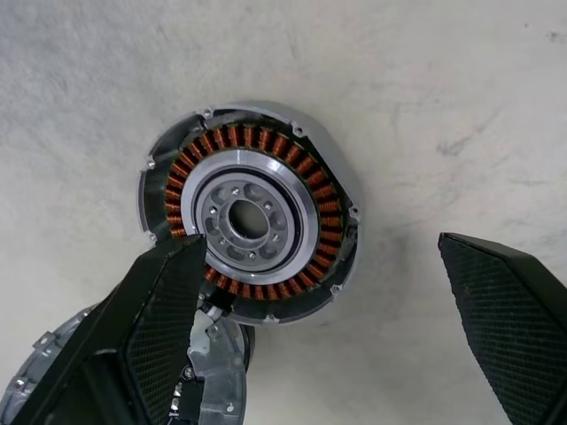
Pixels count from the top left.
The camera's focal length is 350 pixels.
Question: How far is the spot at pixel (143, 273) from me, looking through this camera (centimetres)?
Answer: Approximately 7.0 centimetres

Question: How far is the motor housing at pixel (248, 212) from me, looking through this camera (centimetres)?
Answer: Approximately 13.3 centimetres

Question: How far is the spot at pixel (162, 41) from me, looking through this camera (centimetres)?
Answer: Approximately 13.1 centimetres

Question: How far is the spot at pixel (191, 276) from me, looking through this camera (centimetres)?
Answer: Approximately 9.0 centimetres

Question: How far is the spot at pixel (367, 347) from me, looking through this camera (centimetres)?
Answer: Approximately 15.4 centimetres

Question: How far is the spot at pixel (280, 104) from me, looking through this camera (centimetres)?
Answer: Approximately 12.6 centimetres

